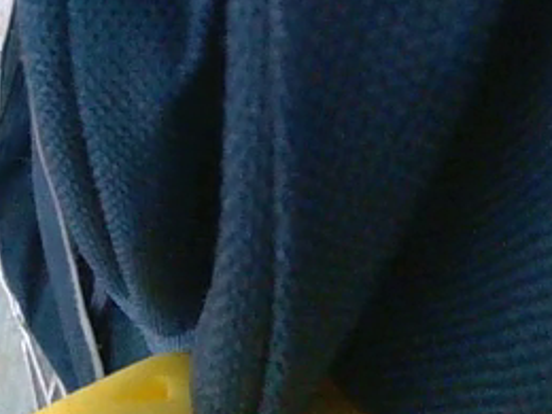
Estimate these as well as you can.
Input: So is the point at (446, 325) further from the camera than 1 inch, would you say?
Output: Yes.
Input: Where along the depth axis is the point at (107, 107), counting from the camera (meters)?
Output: 0.063 meters.
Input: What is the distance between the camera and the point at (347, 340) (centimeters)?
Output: 6.9 centimeters.
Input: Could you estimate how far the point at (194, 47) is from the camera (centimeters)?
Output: 6.2 centimeters.
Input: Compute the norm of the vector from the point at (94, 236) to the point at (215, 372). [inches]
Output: 0.7 inches.
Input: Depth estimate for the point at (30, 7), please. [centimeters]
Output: 6.3 centimeters.
